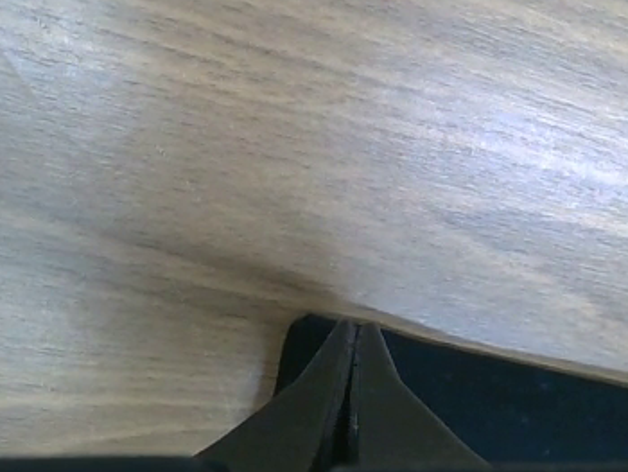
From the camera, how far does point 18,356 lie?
15.6 cm

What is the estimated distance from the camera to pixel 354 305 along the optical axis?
164mm

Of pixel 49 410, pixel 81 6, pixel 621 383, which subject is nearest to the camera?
pixel 81 6

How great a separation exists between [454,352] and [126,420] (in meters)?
0.079

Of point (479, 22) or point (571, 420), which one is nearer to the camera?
point (479, 22)

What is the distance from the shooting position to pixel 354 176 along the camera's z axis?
0.513 feet

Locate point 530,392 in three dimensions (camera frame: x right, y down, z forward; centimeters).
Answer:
(5.6, 4.0, 17.5)

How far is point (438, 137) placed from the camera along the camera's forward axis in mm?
157

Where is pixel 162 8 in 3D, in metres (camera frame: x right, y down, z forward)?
(-0.029, -0.045, 0.142)

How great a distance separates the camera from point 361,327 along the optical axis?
0.462 feet

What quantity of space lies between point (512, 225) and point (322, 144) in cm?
5.0

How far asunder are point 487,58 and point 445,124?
17mm

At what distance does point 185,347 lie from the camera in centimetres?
16.1

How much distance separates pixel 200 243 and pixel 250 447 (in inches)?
3.05

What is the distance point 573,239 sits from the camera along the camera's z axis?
0.168 meters

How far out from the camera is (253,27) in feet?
0.477

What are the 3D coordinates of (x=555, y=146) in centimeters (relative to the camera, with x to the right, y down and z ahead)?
(5.7, -2.1, 16.1)

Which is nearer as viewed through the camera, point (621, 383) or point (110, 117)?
point (110, 117)

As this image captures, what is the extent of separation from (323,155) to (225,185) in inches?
0.87

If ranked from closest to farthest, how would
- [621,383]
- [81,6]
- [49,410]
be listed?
[81,6], [49,410], [621,383]

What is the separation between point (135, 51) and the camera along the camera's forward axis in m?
0.144

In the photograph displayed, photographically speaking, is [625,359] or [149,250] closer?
[149,250]
